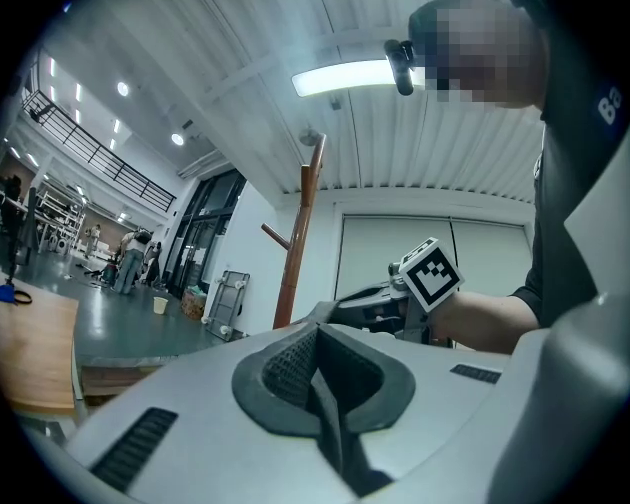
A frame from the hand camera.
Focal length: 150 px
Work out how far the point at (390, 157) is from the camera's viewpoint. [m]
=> 1.55
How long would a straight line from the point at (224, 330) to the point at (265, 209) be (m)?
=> 2.17
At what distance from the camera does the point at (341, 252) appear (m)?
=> 2.23
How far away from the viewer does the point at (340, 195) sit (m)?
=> 2.26
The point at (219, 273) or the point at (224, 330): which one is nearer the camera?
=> point at (224, 330)
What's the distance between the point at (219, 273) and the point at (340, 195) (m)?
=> 2.56
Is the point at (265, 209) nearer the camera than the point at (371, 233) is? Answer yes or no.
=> No.
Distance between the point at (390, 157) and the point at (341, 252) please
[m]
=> 1.44
